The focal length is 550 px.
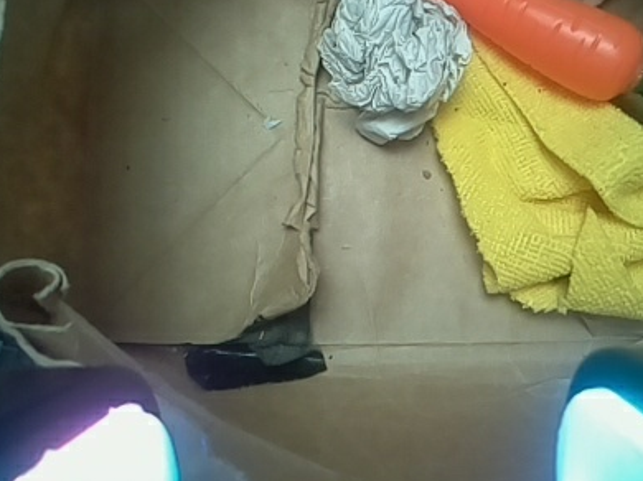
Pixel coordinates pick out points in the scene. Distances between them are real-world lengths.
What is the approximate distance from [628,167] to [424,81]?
0.247 ft

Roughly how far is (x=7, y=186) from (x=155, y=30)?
0.082 meters

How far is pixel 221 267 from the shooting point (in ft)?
0.677

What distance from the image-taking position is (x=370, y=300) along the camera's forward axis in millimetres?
208

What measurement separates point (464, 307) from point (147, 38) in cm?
16.1

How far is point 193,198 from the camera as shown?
208 millimetres

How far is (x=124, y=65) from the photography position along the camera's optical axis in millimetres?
212

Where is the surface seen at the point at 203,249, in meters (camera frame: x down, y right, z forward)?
(0.003, -0.044, 0.207)

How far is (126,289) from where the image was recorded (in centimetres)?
20.7

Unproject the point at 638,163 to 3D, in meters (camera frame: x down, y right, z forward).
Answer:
(-0.025, 0.107, 0.175)

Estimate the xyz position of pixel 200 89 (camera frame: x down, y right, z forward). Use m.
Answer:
(-0.058, -0.047, 0.210)

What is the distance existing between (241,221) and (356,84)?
2.60 inches

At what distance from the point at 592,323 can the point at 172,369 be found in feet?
0.513

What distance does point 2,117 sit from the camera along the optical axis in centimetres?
18.0

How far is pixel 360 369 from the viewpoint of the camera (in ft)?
0.671

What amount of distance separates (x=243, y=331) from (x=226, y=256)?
0.029 meters

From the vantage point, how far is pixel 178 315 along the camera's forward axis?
0.676 ft

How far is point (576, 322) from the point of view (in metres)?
0.199
